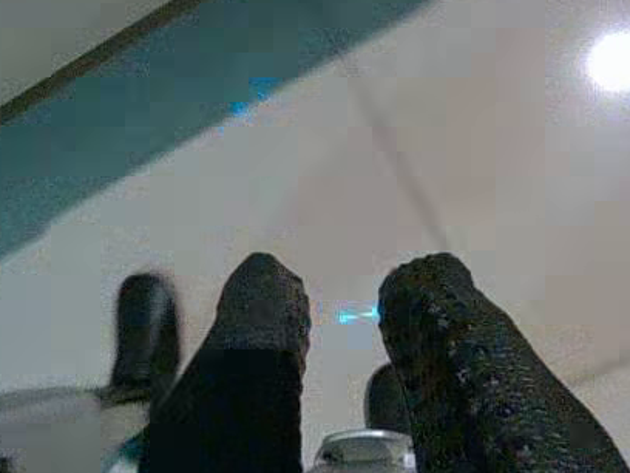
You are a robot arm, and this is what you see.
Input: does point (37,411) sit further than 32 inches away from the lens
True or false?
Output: false
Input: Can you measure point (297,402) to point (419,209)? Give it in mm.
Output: approx. 541 millimeters
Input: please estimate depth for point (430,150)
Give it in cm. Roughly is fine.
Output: approx. 60 centimeters
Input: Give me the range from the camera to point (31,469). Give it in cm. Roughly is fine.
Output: approx. 37 centimeters
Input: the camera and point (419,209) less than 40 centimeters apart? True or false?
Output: false
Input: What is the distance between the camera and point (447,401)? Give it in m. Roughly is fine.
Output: approx. 0.07 meters
